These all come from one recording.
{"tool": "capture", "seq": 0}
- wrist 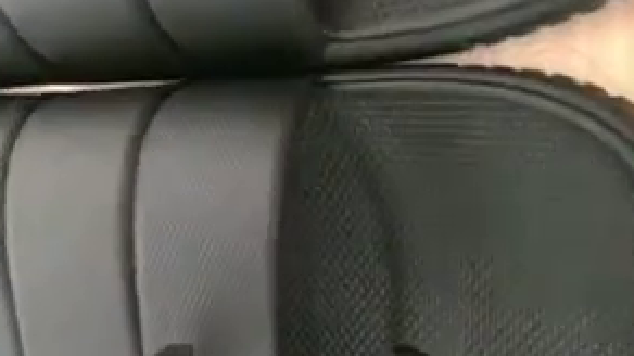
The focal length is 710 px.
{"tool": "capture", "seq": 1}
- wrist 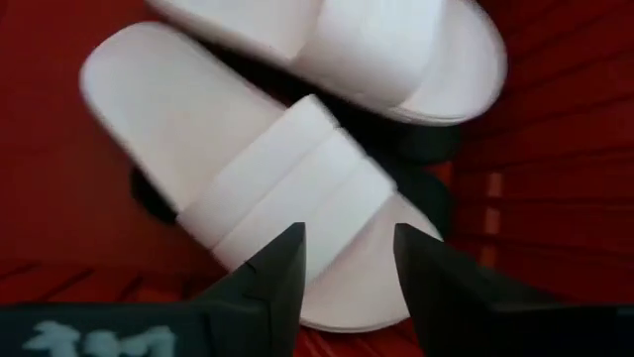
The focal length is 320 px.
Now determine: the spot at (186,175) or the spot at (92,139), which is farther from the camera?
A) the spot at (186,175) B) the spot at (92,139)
B)
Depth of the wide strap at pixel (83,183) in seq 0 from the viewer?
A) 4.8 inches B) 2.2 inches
A)
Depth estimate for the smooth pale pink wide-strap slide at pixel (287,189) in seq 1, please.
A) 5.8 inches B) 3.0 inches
A)
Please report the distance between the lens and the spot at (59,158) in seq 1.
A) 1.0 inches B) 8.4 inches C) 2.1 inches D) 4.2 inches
B)
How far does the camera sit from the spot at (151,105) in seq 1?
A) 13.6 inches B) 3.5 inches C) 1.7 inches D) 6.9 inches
D)
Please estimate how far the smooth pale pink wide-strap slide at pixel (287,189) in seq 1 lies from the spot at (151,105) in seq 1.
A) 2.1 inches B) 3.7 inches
B)
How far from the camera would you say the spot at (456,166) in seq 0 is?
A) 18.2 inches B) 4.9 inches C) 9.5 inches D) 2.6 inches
B)
